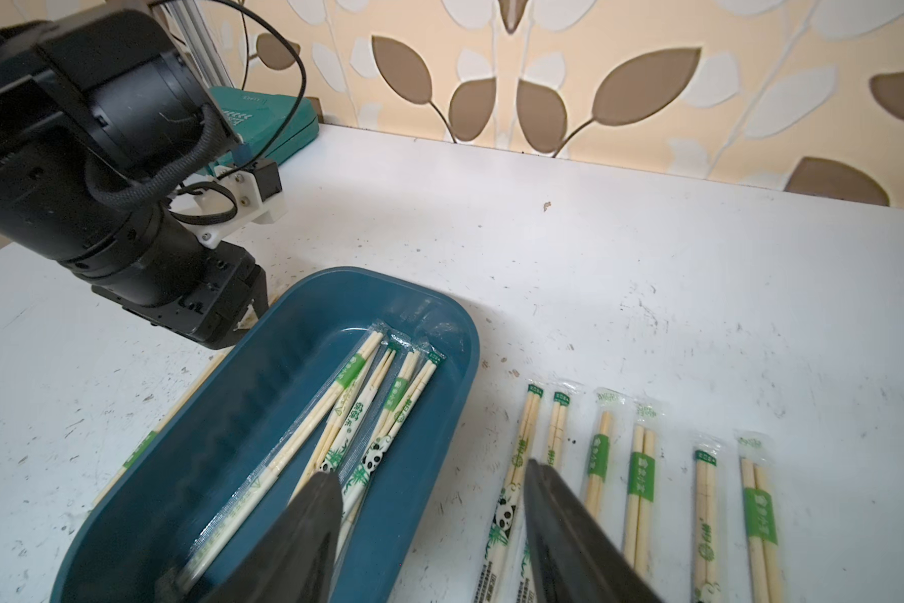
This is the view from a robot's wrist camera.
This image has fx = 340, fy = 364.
Input: Is the dark teal plastic tray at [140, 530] located at the right of the gripper, in this picture?
Output: no
Input: remaining fingertip advance to the dark teal plastic tray in meters?
Output: roughly 0.06 meters
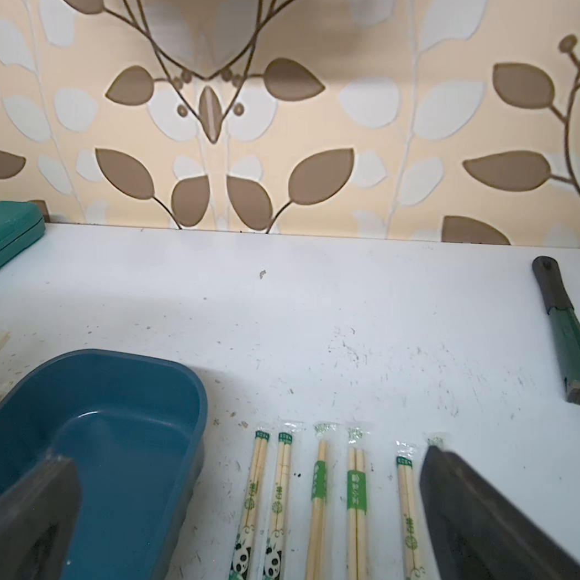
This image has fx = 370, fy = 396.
Input: Is the dark teal plastic tray at [106, 408] located at the right of the gripper, in this picture?
Output: no
Input: remaining fingertip advance to the dark teal plastic tray at [106, 408] in meters?
Output: roughly 0.19 meters
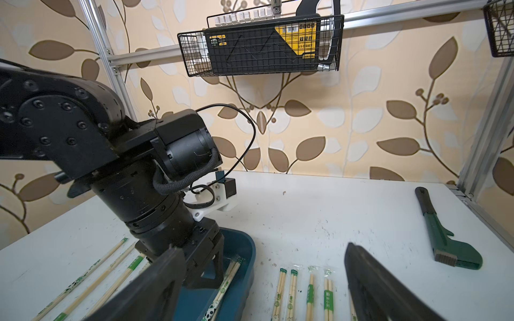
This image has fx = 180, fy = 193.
Input: Is the dark teal plastic tray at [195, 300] located at the right of the gripper, in this picture?
Output: no
Input: remaining fingertip advance to the dark teal plastic tray in meters?
Output: roughly 0.11 meters
